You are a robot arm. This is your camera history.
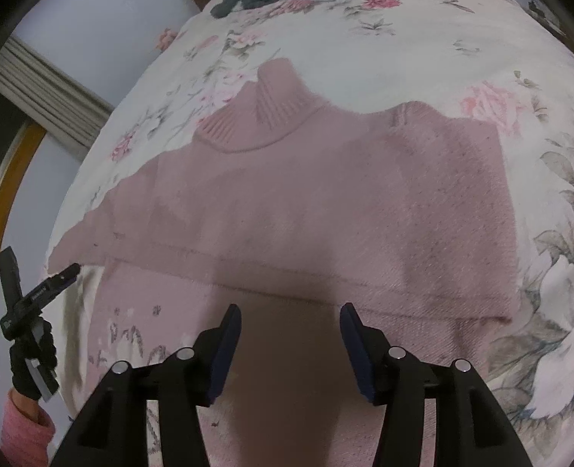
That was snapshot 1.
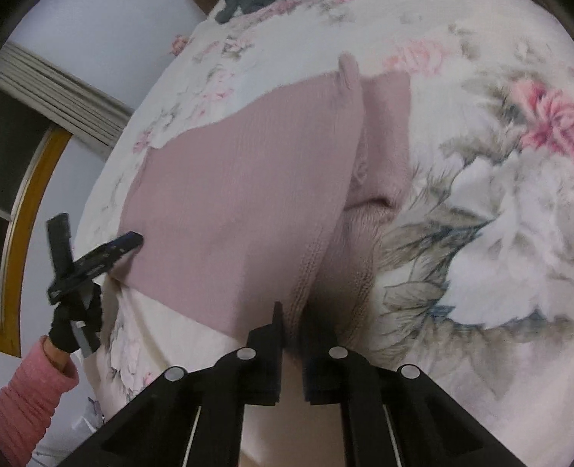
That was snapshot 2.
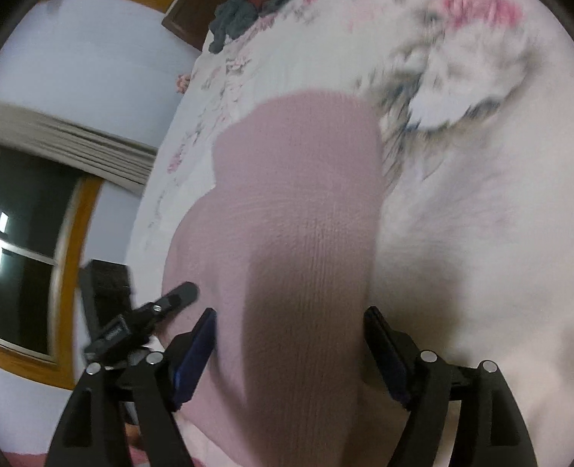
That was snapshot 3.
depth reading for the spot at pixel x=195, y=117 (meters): 0.803
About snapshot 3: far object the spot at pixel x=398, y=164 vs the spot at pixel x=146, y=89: spot at pixel x=146, y=89
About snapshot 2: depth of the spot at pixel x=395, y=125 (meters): 0.152
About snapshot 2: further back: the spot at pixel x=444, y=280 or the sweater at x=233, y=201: sweater at x=233, y=201
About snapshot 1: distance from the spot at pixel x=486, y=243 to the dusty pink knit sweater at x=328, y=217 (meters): 0.115
